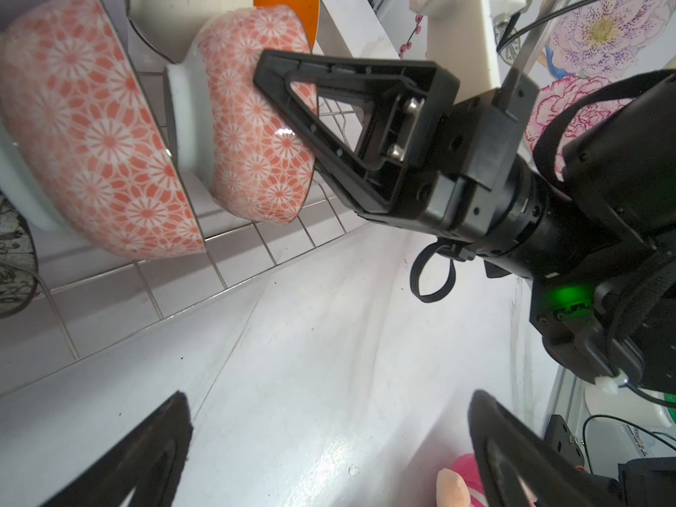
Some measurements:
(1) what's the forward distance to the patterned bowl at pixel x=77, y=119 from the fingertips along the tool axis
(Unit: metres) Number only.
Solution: 0.041
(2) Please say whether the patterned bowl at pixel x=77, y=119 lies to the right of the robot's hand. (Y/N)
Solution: N
